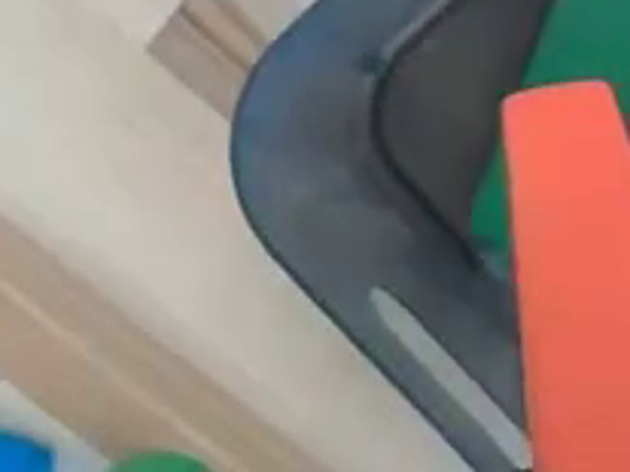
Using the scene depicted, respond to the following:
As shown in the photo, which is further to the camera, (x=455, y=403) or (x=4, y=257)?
(x=4, y=257)

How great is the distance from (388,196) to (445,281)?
2.5cm

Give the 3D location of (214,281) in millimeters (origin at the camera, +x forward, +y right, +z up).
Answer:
(255, -24, -12)

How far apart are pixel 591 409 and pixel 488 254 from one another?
0.157 m

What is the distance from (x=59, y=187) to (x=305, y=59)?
0.359 feet

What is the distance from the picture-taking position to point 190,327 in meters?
0.258

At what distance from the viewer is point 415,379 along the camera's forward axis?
6.81 inches

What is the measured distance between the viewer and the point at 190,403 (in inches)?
10.32

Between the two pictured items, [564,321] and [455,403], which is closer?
[564,321]

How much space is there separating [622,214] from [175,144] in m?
0.154

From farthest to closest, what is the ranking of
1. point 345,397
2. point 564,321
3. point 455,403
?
point 345,397, point 455,403, point 564,321

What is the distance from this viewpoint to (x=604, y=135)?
0.132 m

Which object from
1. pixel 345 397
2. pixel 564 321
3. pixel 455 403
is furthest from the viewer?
pixel 345 397

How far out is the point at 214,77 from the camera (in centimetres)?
24.5

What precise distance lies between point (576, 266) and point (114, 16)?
166mm

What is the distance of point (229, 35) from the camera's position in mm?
242

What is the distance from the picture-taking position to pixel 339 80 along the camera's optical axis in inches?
9.41

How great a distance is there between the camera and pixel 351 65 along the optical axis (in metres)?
0.237

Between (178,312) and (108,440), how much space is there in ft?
0.133

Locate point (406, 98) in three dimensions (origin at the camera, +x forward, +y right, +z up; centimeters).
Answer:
(23.7, 2.2, 3.2)

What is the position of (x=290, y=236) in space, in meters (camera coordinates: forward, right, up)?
(0.171, -0.003, 0.000)

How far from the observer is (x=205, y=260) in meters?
0.254
